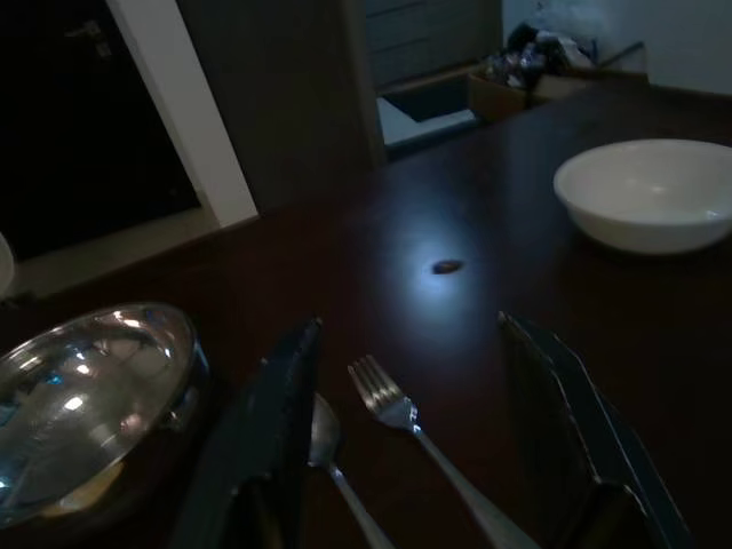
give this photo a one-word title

tableware

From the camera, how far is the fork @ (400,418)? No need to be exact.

From the lens, the fork @ (400,418) is about 0.30 m away.

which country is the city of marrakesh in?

marrakesh is in morocco.

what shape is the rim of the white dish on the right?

the rim is round.

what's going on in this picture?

a gripper is held over a dark, shiny table with a fork, a spoon, a shiny metal bowl and a white bowl on it, in a dim room.

